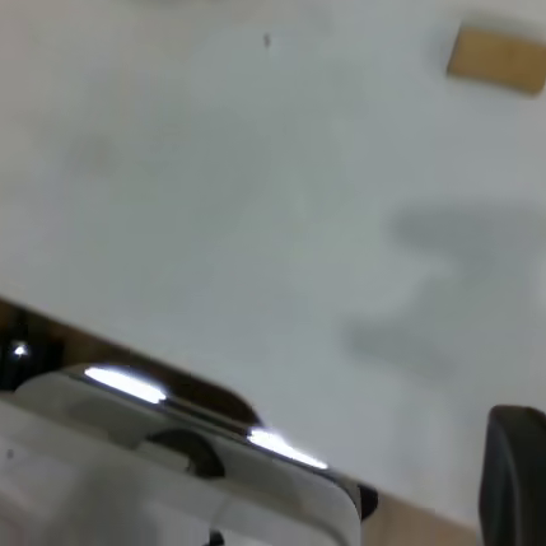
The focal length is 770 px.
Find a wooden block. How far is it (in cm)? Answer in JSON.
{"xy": [514, 61], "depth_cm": 51.2}
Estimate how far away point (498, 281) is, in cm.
54.3
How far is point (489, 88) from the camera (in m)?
0.543
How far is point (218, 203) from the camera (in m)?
0.569
